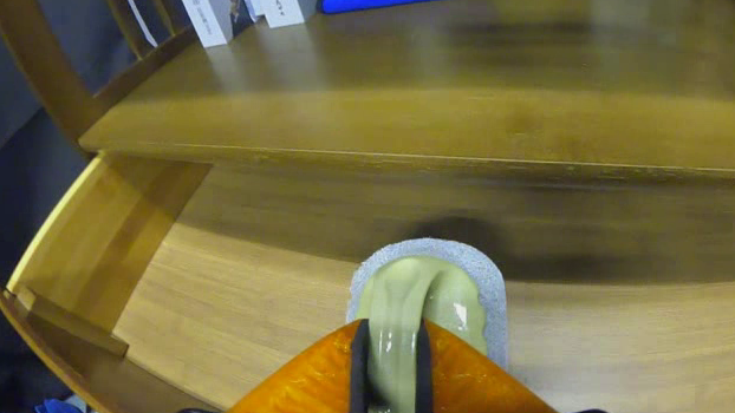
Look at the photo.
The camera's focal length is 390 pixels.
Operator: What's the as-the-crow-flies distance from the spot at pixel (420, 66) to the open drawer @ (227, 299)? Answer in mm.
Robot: The distance separating the spot at pixel (420, 66) and the open drawer @ (227, 299) is roughly 219 mm.
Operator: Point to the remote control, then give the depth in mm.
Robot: I can't spot any remote control.
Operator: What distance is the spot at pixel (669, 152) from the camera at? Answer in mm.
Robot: From where the picture was taken, the spot at pixel (669, 152) is about 104 mm away.
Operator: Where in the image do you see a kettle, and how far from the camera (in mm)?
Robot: The camera can't see the kettle from here.
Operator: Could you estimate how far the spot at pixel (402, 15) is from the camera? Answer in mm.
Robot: The distance from the camera to the spot at pixel (402, 15) is 237 mm.
